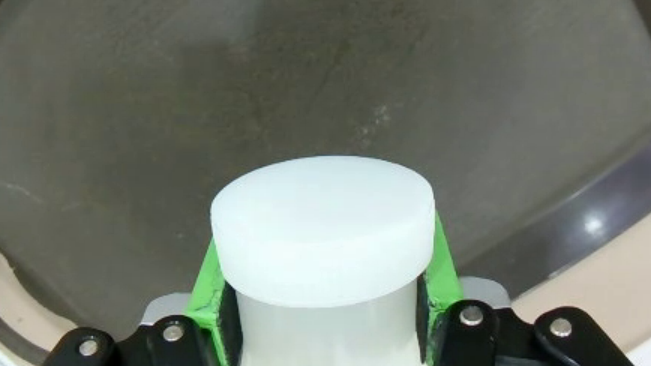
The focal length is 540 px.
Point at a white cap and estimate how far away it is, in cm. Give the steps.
Pixel: (327, 231)
Opposite edges: (213, 231), (432, 231)
Apparent span = 432 - 213 = 219 px
Actual span: about 4.8 cm
Distance from the camera = focal length * actual span / apparent span = 540 * 4.8 / 219 = 11.8 cm
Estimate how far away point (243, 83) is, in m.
0.240
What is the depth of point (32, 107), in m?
0.249
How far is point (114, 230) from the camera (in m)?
0.276
